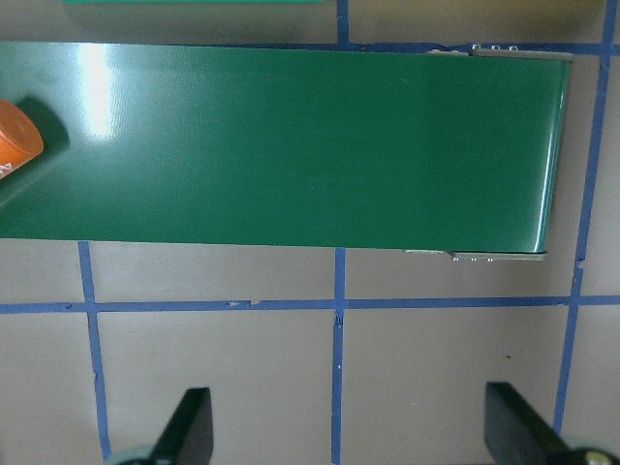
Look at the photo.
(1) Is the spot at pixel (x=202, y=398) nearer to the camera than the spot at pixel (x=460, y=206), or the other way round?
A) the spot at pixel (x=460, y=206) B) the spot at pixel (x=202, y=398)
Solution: B
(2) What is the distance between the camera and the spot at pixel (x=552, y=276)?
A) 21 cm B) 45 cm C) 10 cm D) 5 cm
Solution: B
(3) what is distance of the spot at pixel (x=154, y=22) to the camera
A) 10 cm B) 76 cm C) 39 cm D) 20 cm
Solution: C
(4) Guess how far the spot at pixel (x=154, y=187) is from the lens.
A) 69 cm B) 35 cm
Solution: B
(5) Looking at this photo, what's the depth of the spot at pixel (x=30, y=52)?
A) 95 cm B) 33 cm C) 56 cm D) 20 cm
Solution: B
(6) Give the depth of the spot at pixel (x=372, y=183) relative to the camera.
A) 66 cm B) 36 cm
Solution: B
